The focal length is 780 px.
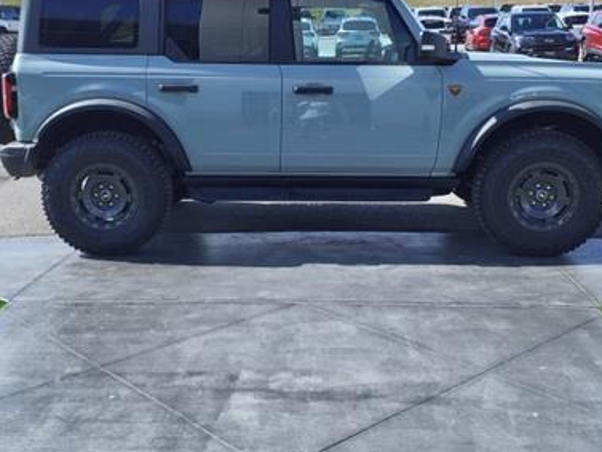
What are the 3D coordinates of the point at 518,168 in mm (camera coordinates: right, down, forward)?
(1541, -409, 5493)

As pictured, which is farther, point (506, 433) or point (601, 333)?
point (601, 333)

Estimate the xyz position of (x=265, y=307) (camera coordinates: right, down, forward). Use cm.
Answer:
(-21, 49, 477)

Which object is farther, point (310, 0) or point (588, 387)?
point (310, 0)

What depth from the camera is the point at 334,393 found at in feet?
12.2

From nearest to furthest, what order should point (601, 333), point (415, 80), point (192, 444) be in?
point (192, 444) < point (601, 333) < point (415, 80)

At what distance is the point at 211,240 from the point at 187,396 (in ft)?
8.57

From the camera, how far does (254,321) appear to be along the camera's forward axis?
4558mm

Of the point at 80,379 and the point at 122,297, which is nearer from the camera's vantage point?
the point at 80,379

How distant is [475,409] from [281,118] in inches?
104

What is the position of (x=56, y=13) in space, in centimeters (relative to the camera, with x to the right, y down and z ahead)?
(-173, -150, 543)

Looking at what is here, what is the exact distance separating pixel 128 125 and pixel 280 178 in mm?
1165

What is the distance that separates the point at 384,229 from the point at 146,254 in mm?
1982

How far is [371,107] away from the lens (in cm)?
541

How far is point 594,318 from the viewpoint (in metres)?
4.57

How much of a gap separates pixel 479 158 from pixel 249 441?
3.11 meters

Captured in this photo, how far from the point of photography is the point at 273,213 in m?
7.06

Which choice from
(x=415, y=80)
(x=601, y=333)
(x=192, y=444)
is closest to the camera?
(x=192, y=444)

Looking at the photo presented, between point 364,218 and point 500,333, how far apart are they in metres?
2.63

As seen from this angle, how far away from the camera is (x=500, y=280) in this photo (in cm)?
524

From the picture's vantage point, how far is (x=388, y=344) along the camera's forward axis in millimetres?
4238

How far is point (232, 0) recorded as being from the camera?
544 centimetres

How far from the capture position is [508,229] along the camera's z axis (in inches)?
220
